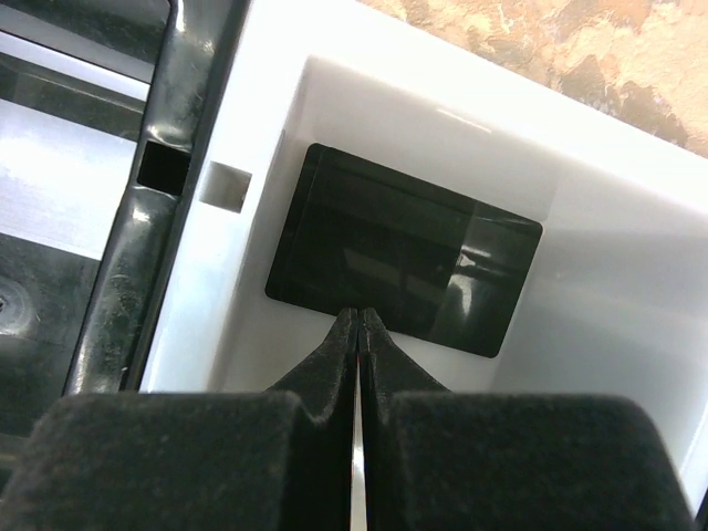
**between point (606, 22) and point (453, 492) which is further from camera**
point (606, 22)

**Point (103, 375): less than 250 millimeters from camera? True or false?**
True.

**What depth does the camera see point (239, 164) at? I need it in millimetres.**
72

